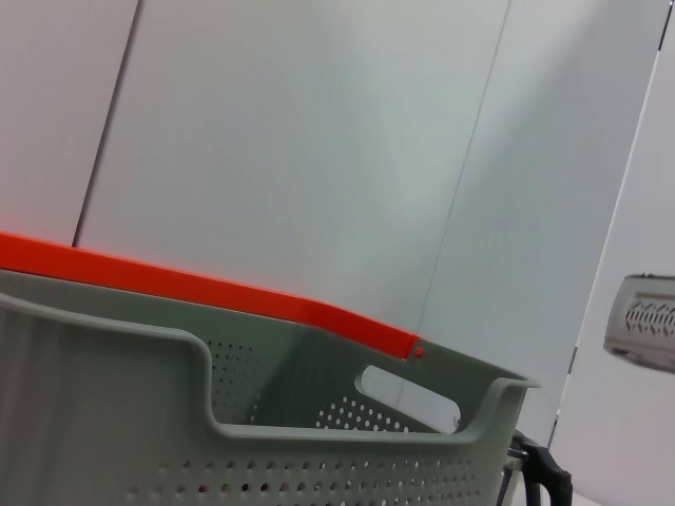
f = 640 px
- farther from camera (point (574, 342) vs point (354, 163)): Point (574, 342)
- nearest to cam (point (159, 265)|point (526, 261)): Point (159, 265)
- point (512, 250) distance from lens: 0.85 m
